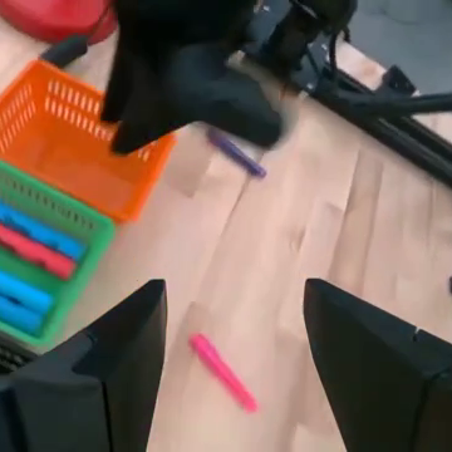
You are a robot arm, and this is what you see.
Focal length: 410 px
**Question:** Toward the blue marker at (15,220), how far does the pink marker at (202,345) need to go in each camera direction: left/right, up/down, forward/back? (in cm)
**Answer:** left 16.1; up 11.5; back 2.7

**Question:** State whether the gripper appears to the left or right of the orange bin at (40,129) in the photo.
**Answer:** right

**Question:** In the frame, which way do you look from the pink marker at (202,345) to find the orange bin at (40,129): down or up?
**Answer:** up

